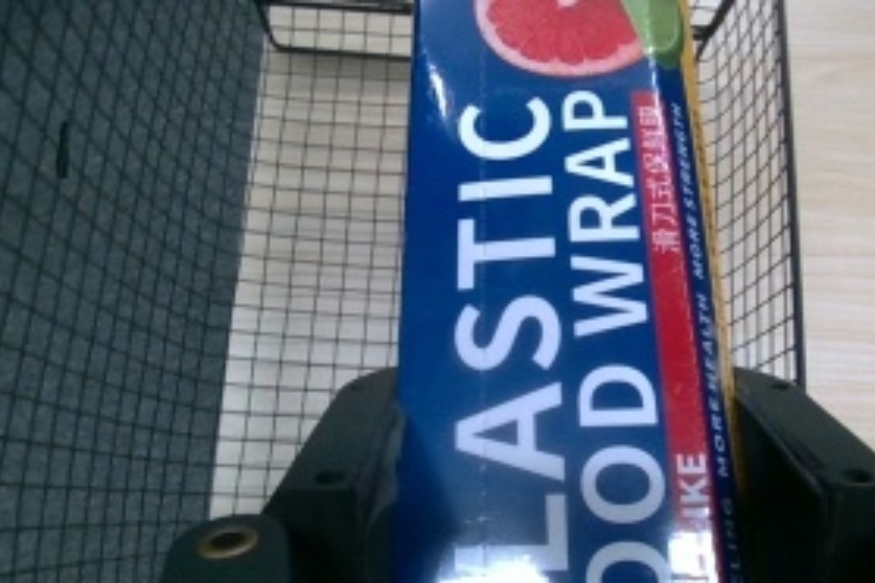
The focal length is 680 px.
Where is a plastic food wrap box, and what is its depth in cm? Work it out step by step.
Location: (572, 390)
Edge pixels: (399, 376), (713, 376)
Span in the image = 713 − 399 = 314 px
True span ≈ 4.1 cm
Distance = focal length × true span ÷ span in the image = 680 × 4.1 ÷ 314 = 8.9 cm
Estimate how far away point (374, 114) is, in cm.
38.8
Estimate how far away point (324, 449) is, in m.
0.079
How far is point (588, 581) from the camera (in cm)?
8.0
